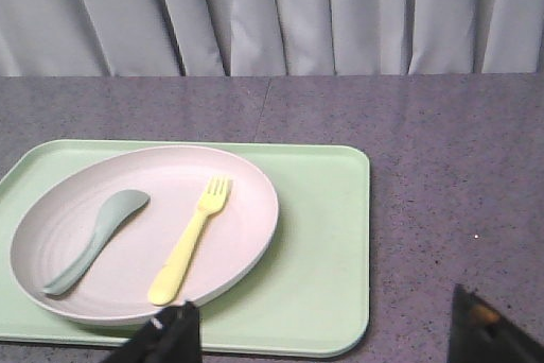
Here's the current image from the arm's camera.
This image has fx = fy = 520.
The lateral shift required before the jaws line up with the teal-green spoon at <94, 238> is 197 mm to the left.
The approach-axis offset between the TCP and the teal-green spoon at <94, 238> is 322 mm.
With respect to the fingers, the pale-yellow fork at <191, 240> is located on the left.
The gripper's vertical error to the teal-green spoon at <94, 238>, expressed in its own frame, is 127 mm down.
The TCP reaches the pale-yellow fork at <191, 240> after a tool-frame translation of 113 mm to the left, 131 mm down and 326 mm forward.
